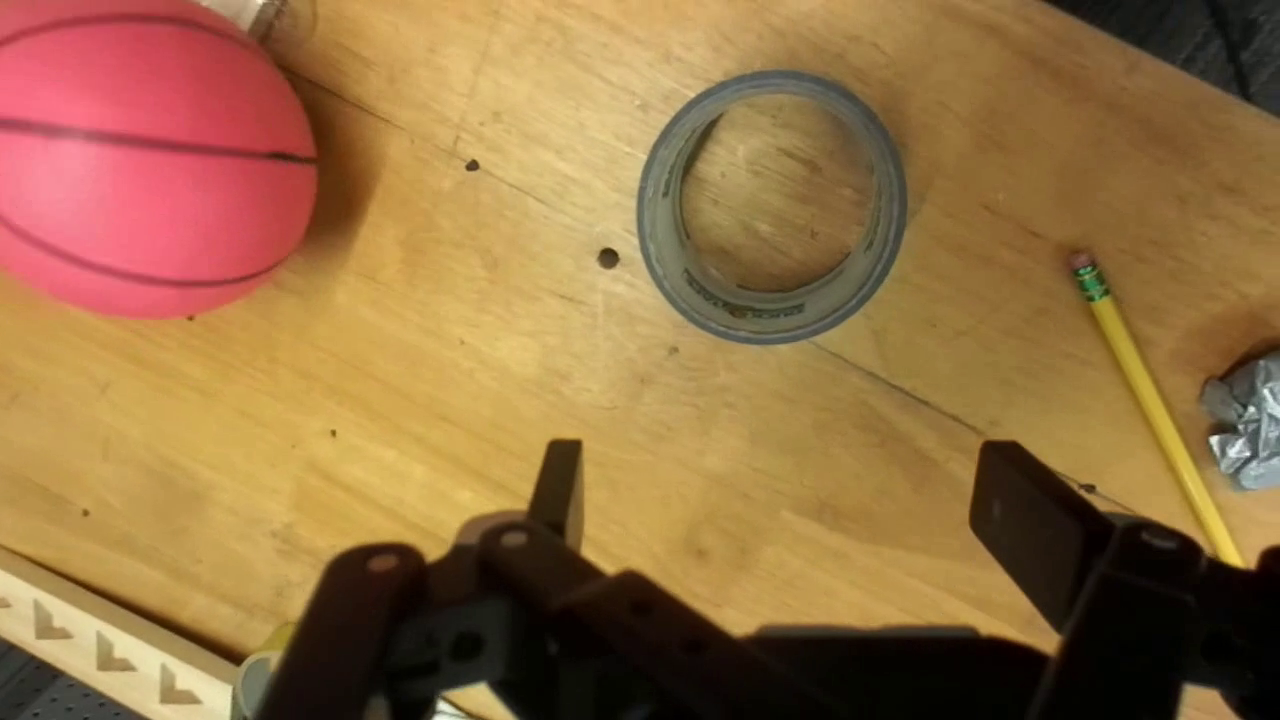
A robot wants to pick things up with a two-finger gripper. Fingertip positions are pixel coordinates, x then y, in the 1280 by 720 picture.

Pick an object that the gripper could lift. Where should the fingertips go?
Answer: [[829, 226], [915, 259]]

